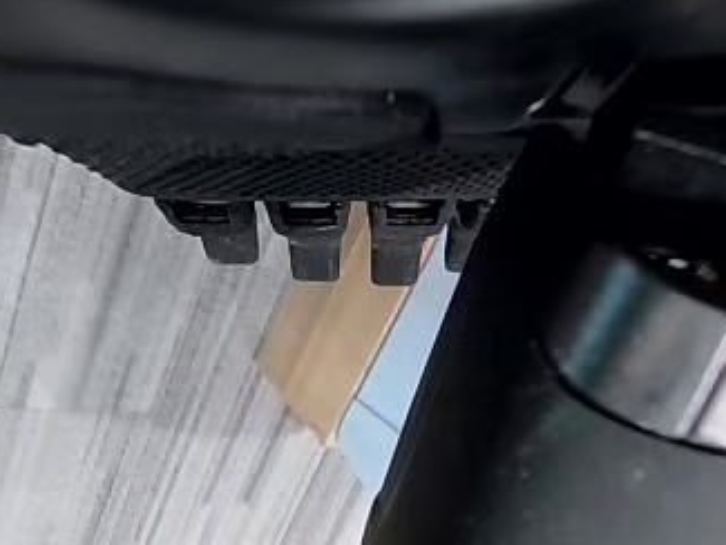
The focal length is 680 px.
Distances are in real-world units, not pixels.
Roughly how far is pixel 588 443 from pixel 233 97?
40 millimetres

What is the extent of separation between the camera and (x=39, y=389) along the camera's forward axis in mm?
686

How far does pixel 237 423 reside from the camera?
85.8 cm

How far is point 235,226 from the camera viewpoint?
13.8 centimetres

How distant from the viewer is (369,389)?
0.679m

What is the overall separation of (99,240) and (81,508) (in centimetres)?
34.5

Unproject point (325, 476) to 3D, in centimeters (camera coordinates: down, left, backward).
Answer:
(31.1, 5.6, -100.1)

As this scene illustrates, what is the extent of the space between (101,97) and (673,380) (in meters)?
0.050

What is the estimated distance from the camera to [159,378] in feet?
2.492

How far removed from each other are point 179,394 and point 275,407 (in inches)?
5.64

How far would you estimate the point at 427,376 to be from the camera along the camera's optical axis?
6.3cm

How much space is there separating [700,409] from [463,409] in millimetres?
17

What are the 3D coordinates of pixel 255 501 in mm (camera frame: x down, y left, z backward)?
(326, 151, -941)

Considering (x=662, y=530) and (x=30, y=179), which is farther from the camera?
(x=30, y=179)

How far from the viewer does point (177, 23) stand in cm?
5.2

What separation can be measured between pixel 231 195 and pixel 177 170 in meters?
0.010

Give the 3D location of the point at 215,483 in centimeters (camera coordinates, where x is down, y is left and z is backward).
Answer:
(28.2, 19.5, -88.3)

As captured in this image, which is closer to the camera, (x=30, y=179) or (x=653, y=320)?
(x=653, y=320)

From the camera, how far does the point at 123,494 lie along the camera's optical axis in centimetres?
81.1

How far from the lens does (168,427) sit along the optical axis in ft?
2.619
